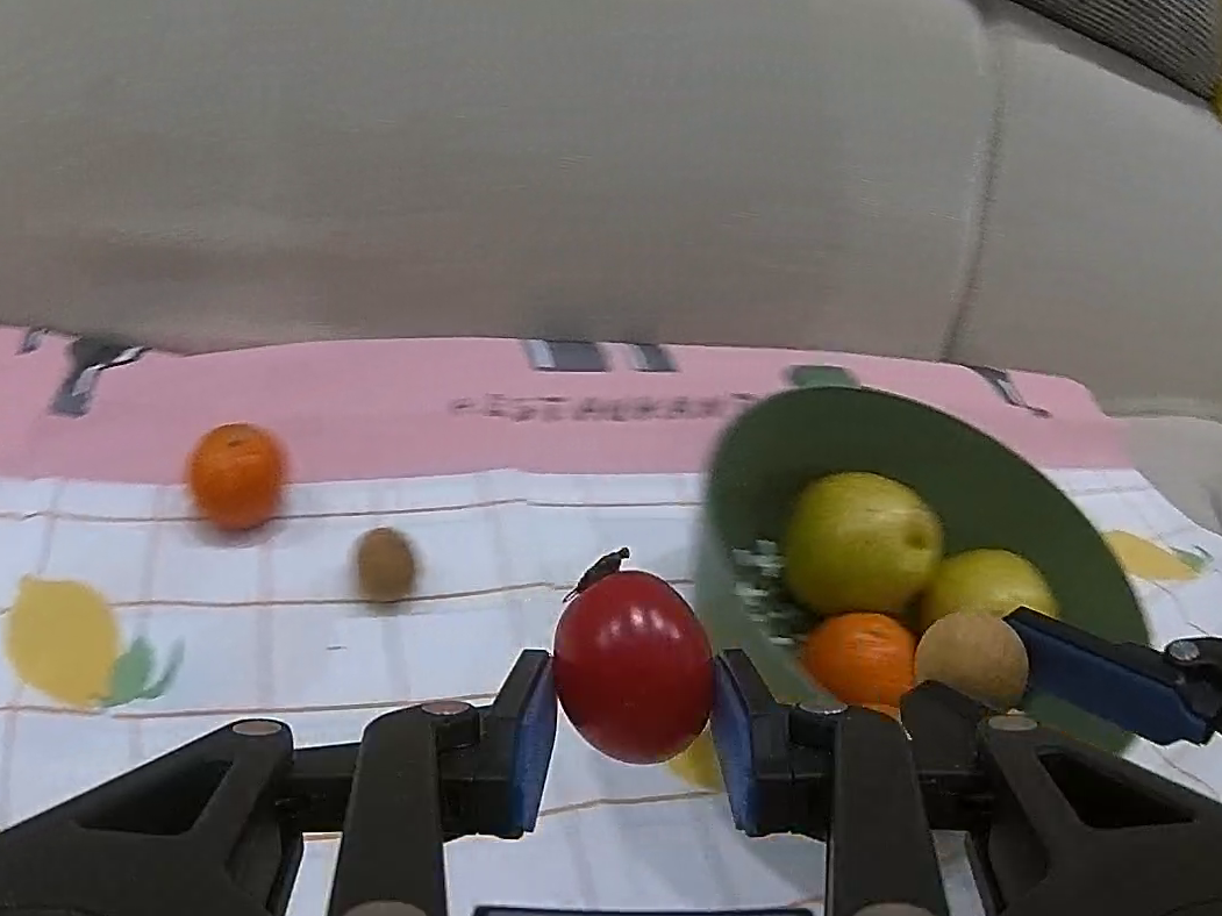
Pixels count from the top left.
The span of the red tomato near 635,667 from edge to edge is twenty-six millimetres.
distance from the red tomato near 635,667 to the green bowl near 809,431 is roughly two hundred forty-five millimetres
Of the red tomato near 635,667 and the green bowl near 809,431, nearest the camera position is the red tomato.
